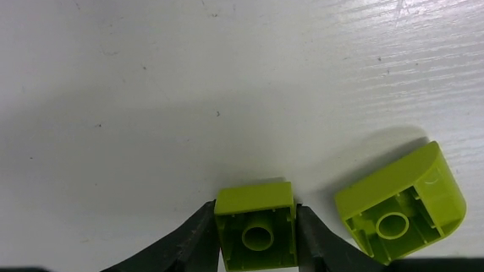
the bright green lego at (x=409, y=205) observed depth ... 0.134 m.
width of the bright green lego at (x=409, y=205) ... 0.046 m.
